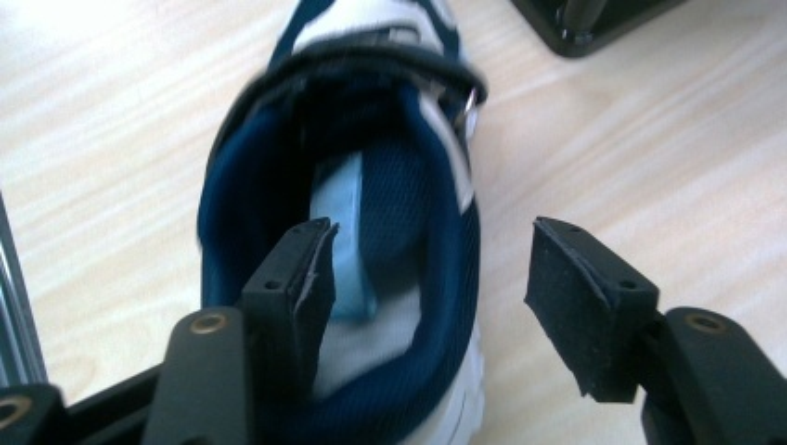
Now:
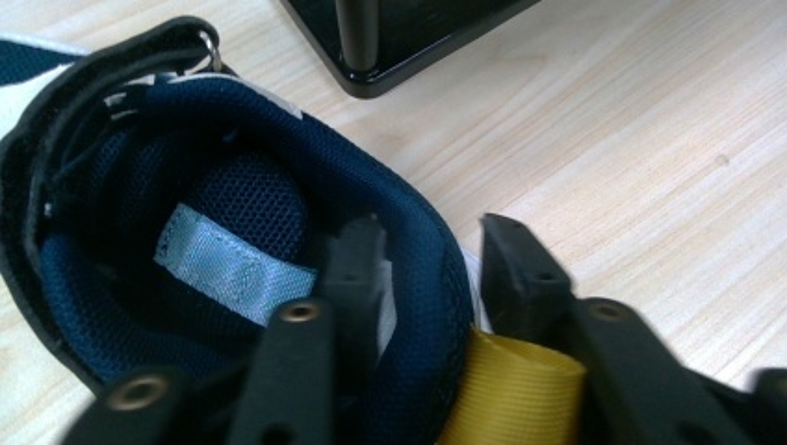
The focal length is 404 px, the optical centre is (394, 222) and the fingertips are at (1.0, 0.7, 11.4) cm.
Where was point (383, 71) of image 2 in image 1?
[594, 33]
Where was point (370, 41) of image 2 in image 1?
[594, 2]
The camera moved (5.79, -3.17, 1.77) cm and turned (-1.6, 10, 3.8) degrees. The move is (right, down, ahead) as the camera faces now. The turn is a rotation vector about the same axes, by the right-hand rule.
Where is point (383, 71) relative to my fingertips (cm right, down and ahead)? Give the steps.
Match in image 1: (594, 33)
Lens distortion: small
Corrected for the turn = (594, 33) rotated by (1.6, -10, -3.8) degrees = (502, 22)
Disparity in x = 502 - 383 = 119 px
Pixels from centre = 502 - 394 = 108 px
Depth = (focal length * move right - pixels from centre * move ahead) / disparity = (404 * 5.79 - 108 * 1.77) / 119 = (2339.16 - 191.16) / 119 = 2148 / 119 = 18.1 cm
Right of the camera = (x - centre x) * depth / focal length = (383 - 394) * 18.1 / 404 = -0.5 cm
Down from the camera = (y - centre y) * depth / focal length = (71 - 222) * 18.1 / 404 = -6.8 cm
Offset = (right, down, depth) - fingertips = (-0.5, -6.8, 18.1) - (1.0, 0.7, 11.4) = (-1.5, -7.5, 6.7) cm
Between the fingers? no
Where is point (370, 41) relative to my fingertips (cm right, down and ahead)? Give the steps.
Match in image 1: (594, 2)
Lens distortion: small
Corrected for the turn = (594, 2) rotated by (1.6, -10, -3.8) degrees = (501, -8)
Disparity in x = 501 - 370 = 131 px
Pixels from centre = 501 - 394 = 107 px
Depth = (focal length * move right - pixels from centre * move ahead) / disparity = (404 * 5.79 - 107 * 1.77) / 131 = (2339.16 - 189.39) / 131 = 2149.77 / 131 = 16.4 cm
Right of the camera = (x - centre x) * depth / focal length = (370 - 394) * 16.4 / 404 = -1.0 cm
Down from the camera = (y - centre y) * depth / focal length = (41 - 222) * 16.4 / 404 = -7.3 cm
Offset = (right, down, depth) - fingertips = (-1.0, -7.3, 16.4) - (1.0, 0.7, 11.4) = (-2.0, -8.0, 5.0) cm
Between the fingers? no
